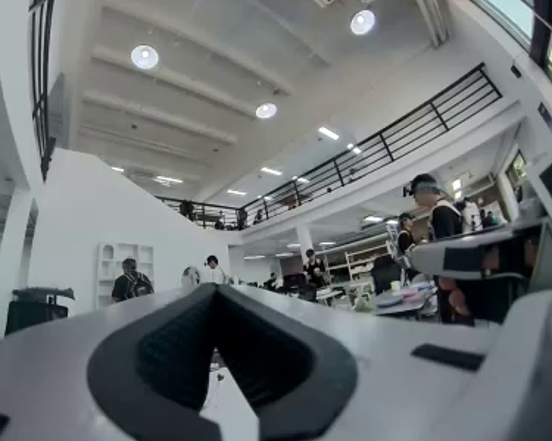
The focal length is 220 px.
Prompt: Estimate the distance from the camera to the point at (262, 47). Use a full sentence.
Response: From the look of it, the point at (262, 47) is 4.96 m from the camera.

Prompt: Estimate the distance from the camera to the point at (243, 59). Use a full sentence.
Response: From the look of it, the point at (243, 59) is 5.01 m from the camera.

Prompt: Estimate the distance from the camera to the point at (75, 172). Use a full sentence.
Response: From the look of it, the point at (75, 172) is 3.21 m from the camera.

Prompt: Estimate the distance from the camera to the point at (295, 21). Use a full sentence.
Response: From the look of it, the point at (295, 21) is 4.25 m from the camera.

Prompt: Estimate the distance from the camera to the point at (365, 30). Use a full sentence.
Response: From the look of it, the point at (365, 30) is 3.74 m from the camera.

